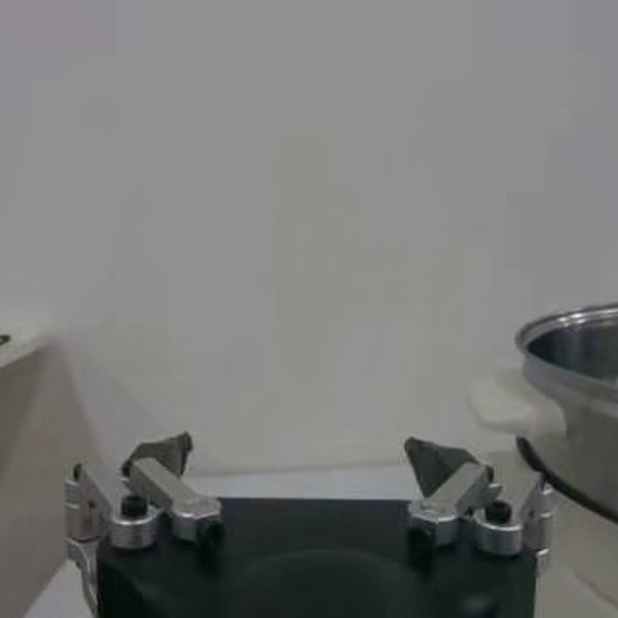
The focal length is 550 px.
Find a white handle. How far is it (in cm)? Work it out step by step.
Pixel: (514, 408)
Endpoints: (469, 403), (556, 403)
Apparent span = 556 - 469 = 87 px
True span: about 4.9 cm
Distance from the camera = focal length * true span / apparent span = 550 * 4.9 / 87 = 31.0 cm
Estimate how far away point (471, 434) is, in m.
0.68
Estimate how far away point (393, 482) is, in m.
0.64
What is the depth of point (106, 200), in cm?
68.0
